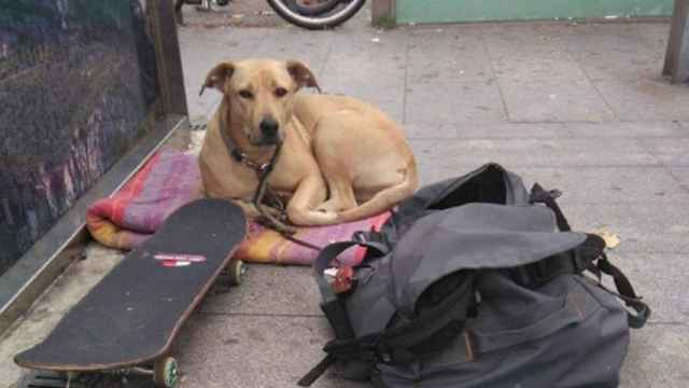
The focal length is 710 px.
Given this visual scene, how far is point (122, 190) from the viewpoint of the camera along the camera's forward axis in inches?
161

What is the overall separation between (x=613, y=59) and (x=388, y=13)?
2.71 meters

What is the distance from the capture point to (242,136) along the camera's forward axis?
12.3 feet

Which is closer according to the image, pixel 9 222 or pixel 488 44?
pixel 9 222

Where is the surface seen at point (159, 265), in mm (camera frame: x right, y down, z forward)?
(-800, 310, 3096)

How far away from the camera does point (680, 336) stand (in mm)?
2848

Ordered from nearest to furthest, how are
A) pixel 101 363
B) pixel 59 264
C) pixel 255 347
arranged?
pixel 101 363 < pixel 255 347 < pixel 59 264

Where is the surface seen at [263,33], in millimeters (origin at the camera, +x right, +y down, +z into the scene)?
(-971, -1910, 8531)

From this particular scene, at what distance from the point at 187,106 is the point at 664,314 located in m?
4.12

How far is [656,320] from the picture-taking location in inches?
116

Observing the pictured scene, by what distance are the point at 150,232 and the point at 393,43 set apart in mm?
4906

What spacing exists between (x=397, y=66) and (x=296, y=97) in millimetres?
3054

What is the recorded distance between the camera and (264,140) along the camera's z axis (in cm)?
352

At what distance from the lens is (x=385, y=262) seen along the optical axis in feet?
8.86

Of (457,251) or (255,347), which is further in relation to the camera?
(255,347)

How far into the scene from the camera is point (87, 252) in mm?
3641

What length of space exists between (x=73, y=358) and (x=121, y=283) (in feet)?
1.87

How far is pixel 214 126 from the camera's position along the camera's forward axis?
3.88 metres

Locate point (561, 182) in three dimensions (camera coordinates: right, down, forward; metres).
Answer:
(1.31, -0.07, 4.32)

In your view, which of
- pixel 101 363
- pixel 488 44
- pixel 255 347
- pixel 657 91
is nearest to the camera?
pixel 101 363

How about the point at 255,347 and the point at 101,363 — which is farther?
the point at 255,347

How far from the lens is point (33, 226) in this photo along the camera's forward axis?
11.1 feet

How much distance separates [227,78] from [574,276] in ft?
6.67
